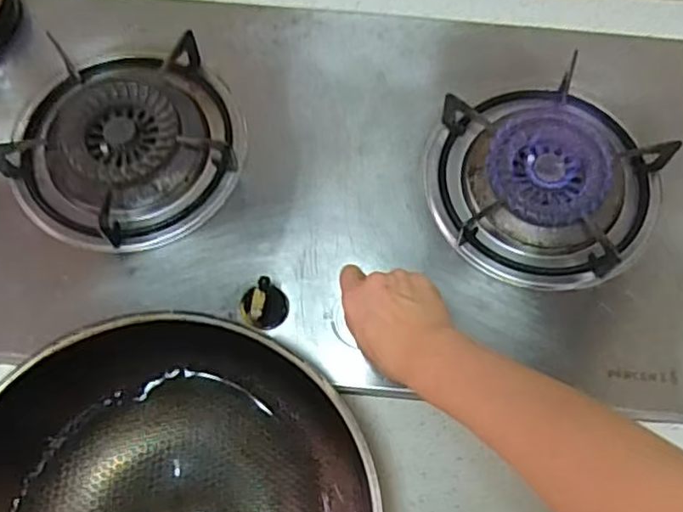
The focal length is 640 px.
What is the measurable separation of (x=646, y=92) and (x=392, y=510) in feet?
1.563

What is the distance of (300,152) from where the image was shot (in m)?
0.632

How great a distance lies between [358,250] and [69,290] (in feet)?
0.870

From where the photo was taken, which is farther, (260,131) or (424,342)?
(260,131)

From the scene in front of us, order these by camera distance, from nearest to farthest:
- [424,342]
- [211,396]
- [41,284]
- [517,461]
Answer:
1. [517,461]
2. [424,342]
3. [211,396]
4. [41,284]

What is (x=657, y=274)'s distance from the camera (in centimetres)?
57.1

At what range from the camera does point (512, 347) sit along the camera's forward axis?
21.67 inches

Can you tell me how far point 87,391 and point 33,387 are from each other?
0.040 m

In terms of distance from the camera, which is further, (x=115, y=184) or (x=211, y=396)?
(x=115, y=184)

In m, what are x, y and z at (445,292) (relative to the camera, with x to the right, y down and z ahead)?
(0.095, 0.034, 0.572)

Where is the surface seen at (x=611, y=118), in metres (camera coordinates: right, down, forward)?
(0.263, -0.132, 0.623)

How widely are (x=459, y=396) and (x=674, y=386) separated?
255mm

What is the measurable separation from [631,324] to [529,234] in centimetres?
12.1

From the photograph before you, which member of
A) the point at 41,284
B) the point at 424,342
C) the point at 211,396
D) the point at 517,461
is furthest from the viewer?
the point at 41,284

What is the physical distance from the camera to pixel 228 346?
0.536 meters

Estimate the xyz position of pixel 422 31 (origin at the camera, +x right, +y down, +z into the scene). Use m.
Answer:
(0.085, -0.228, 0.676)

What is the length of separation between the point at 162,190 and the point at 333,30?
24.0 centimetres

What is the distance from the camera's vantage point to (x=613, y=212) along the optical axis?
58.9 cm

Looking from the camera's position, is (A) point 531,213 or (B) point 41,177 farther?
(B) point 41,177

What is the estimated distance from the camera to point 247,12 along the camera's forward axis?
0.694 m

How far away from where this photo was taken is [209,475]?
517 mm

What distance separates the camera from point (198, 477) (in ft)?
1.696

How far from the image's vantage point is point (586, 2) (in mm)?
695
